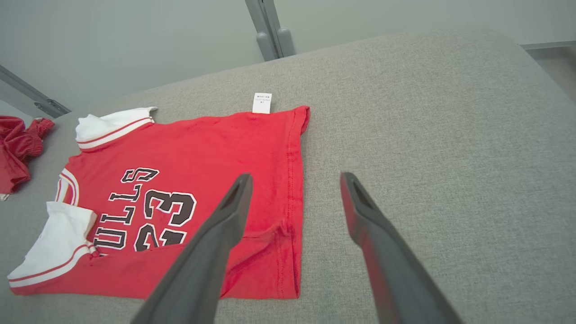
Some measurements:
(1) Let me check the distance from the spot at pixel [378, 82] to the spot at pixel [152, 123]. I need it in inches. Just the number.
Solution: 14.8
(2) Please determine how far apart the spot at pixel [68, 171] and the spot at pixel [302, 275] are. I need it in inches. Just the number.
Solution: 17.5
(3) Of the spot at pixel [378, 82] and the spot at pixel [152, 123], which one is farther from the camera?
Solution: spot at pixel [152, 123]
